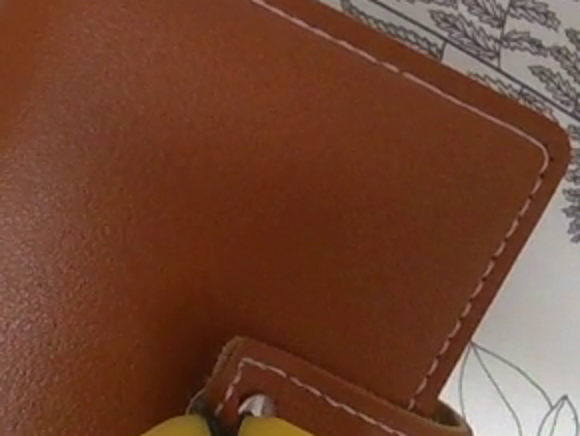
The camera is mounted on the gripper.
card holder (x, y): (169,203)
